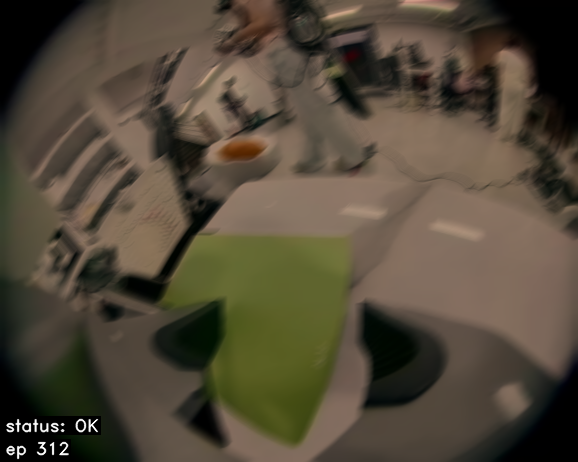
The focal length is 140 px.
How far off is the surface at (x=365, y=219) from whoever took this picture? ~141 mm
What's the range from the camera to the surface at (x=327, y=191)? ~190 mm
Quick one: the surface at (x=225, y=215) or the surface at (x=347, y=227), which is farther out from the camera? the surface at (x=225, y=215)
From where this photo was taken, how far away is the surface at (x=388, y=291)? ~94 mm
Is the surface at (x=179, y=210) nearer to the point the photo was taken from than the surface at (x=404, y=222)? no
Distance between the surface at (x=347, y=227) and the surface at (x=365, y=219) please ~22 mm
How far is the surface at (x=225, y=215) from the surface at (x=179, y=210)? ~225 mm
